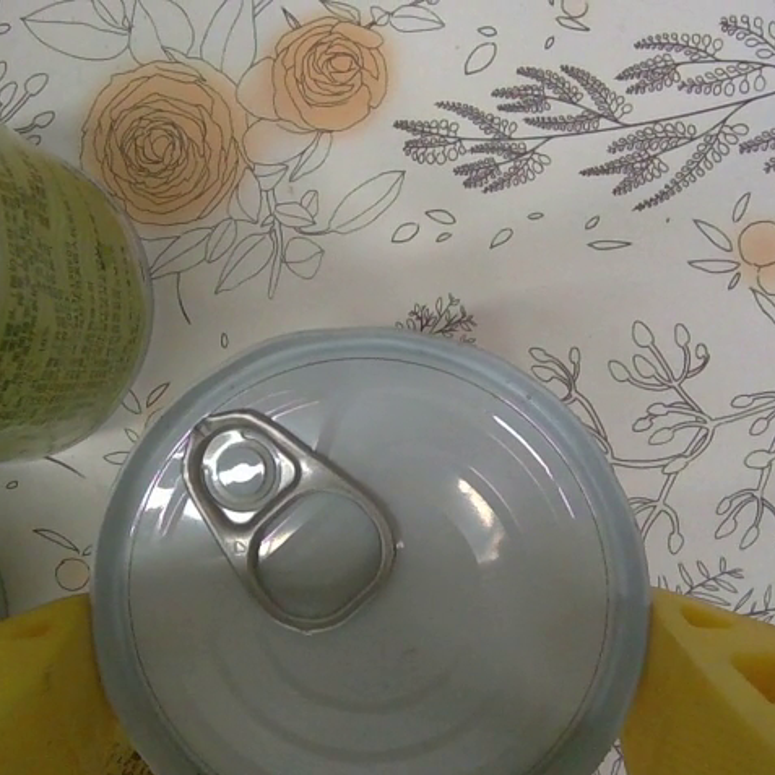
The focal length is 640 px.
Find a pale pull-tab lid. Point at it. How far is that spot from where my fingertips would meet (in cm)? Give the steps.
Where the fingertips would meet: pixel (363, 631), depth ≈ 9.3 cm
Pale pull-tab lid: pixel (306, 536), depth ≈ 8.6 cm
Ahead = object depth − fingertip depth = 8.6 − 9.3 = -0.7 cm
Right of the fingertips ≈ -0.8 cm
Down from the fingertips ≈ -1.6 cm
Total distance = √(ahead² + right² + down²) = √((-0.7)² + (-0.8)² + (-1.6)²) = 1.9 cm
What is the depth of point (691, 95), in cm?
13.9
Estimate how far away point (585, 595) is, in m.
0.085
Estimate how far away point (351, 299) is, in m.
0.145
